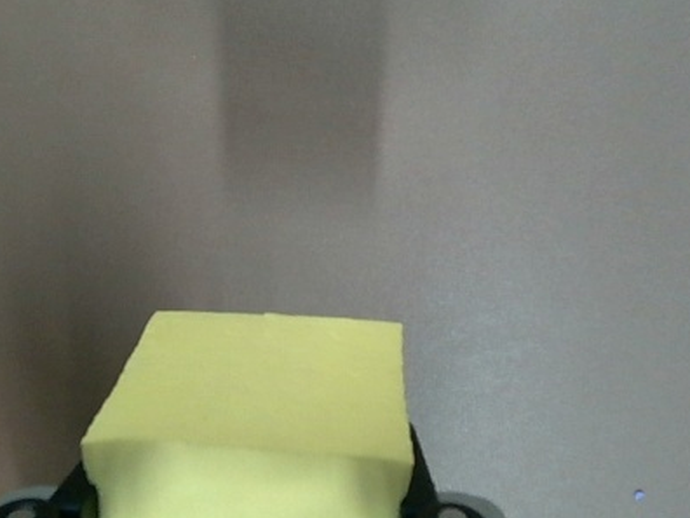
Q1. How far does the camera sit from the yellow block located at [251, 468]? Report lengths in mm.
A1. I'd say 124 mm.

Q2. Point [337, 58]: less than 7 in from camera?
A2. No

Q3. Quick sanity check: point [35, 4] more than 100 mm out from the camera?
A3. Yes

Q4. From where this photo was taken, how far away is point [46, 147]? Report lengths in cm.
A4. 30.5 cm or so.

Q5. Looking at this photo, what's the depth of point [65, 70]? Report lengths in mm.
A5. About 292 mm.

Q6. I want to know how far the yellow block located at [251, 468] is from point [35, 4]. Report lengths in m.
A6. Roughly 0.250 m.

